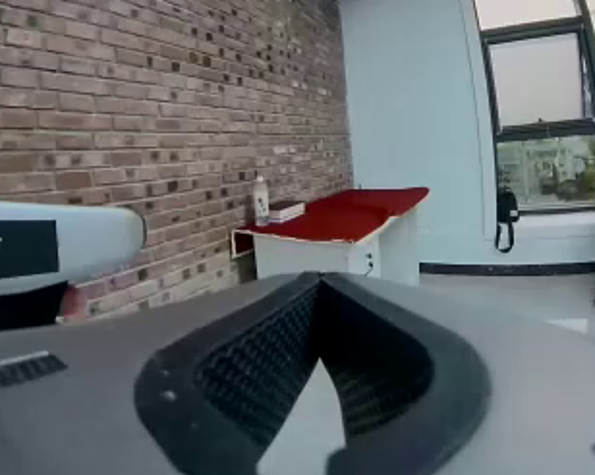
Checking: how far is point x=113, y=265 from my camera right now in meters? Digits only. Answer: 0.14
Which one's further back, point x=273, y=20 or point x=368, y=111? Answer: point x=368, y=111
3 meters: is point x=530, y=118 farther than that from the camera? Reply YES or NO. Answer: NO
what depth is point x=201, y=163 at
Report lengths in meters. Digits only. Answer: 1.18
